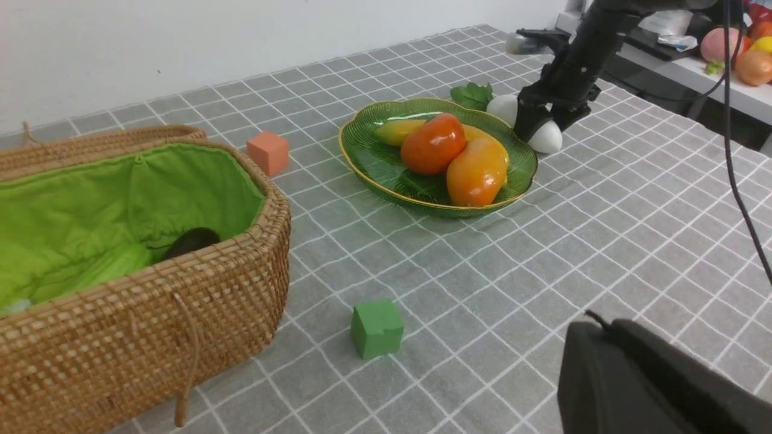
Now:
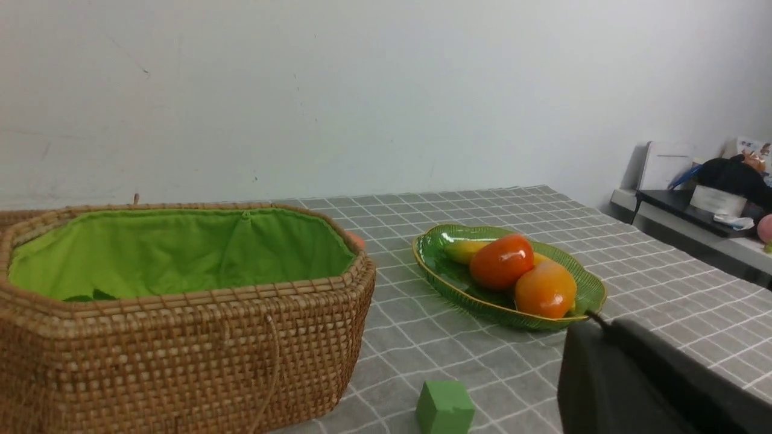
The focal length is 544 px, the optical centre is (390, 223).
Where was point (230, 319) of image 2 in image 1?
[134, 307]
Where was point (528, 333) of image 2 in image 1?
[461, 220]
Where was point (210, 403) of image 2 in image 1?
[140, 376]
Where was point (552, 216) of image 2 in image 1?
[490, 65]
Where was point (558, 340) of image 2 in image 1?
[489, 223]
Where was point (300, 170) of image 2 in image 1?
[208, 54]
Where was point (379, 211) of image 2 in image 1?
[305, 88]
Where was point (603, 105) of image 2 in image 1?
out of view
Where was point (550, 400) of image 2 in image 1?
[480, 292]
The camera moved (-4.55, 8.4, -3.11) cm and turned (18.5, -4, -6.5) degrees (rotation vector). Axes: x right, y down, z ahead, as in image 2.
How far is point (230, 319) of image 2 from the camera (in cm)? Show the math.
Same point in image 1: (134, 307)
Lens distortion: small
Without the rotation = (134, 307) rotated by (-18.5, 4, 6.5) degrees = (138, 466)
Parallax in y = 466 − 319 = 147 px
Pixels from centre = 466 − 223 = 243 px
Depth = (focal length × move down − pixels from centre × move ahead) / parallax = (544 × 8.4 − 243 × (-3.11)) / 147 = (4569.6 − (-755.73)) / 147 = 5325.33 / 147 = 36.2 cm
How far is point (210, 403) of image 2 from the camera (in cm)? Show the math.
Same point in image 1: (140, 376)
Lens distortion: small
Without the rotation = (140, 376) rotated by (-18.5, 4, 6.5) degrees = (124, 550)
Parallax in y = 550 − 403 = 147 px
Pixels from centre = 550 − 223 = 327 px
Depth = (focal length × move down − pixels from centre × move ahead) / parallax = (544 × 8.4 − 327 × (-3.11)) / 147 = (4569.6 − (-1016.97)) / 147 = 5586.57 / 147 = 38.0 cm
